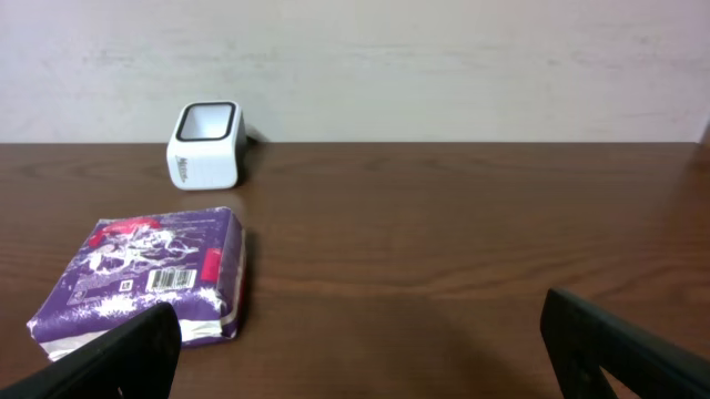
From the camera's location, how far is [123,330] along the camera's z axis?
0.251 feet

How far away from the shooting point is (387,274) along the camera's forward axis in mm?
338

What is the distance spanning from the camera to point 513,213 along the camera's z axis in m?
0.422

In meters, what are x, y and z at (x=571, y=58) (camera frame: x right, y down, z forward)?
(0.326, -0.207, 0.528)

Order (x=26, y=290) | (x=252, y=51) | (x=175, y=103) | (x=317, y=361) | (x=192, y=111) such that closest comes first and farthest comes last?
(x=317, y=361) < (x=26, y=290) < (x=192, y=111) < (x=252, y=51) < (x=175, y=103)

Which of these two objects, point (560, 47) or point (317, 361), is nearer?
point (317, 361)

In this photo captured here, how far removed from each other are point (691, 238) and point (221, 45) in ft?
2.091

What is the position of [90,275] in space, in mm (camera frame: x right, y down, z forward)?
(-193, 57, 263)

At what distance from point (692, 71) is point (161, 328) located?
742 mm

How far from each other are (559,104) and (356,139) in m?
0.326

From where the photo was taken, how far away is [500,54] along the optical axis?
0.529 meters

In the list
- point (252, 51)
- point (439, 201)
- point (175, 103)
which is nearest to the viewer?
point (439, 201)

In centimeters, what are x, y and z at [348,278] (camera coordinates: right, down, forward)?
(-0.3, 7.5, 33.5)

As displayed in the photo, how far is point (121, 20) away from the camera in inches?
20.72

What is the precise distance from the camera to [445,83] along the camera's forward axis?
0.554 m

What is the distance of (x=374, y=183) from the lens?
0.489 m

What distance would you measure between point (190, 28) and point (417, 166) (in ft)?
1.289

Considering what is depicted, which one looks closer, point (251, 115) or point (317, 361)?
point (317, 361)

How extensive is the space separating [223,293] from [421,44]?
443 millimetres

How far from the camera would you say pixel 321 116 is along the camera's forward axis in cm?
59.1

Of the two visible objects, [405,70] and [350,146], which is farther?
[350,146]

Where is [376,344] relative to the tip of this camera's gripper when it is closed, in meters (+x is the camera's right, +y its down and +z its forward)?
(0.019, 0.077, 0.179)

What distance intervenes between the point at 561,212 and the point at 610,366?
40.0cm

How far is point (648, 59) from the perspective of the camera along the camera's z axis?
525 mm

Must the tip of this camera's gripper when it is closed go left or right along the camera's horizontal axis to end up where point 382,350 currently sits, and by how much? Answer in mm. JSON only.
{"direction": "right", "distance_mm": 23}

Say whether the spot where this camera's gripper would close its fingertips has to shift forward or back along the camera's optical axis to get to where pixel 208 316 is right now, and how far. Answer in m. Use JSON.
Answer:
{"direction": "forward", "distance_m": 0.150}

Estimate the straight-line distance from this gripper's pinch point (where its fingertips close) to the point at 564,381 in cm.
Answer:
5.3
